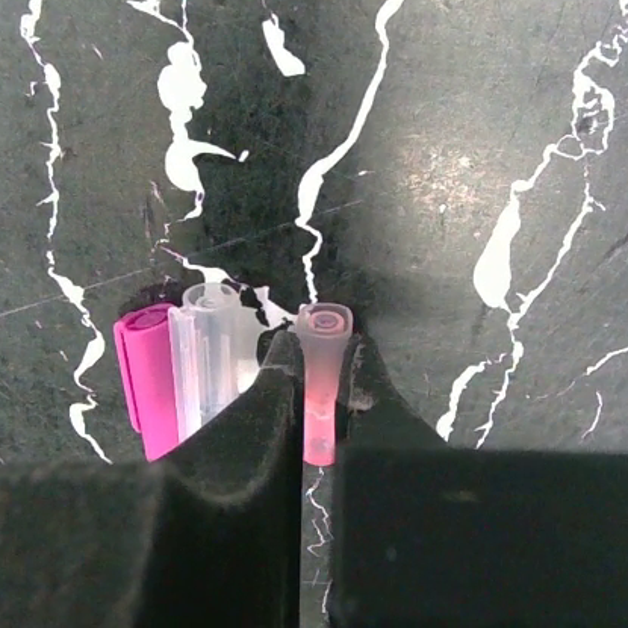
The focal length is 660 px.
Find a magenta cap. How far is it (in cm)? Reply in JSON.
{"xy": [143, 333], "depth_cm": 13.4}
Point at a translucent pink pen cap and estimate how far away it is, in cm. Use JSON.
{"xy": [324, 318], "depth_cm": 14.0}
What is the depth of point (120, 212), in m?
0.13
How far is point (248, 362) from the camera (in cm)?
14.8
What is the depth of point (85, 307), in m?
0.14
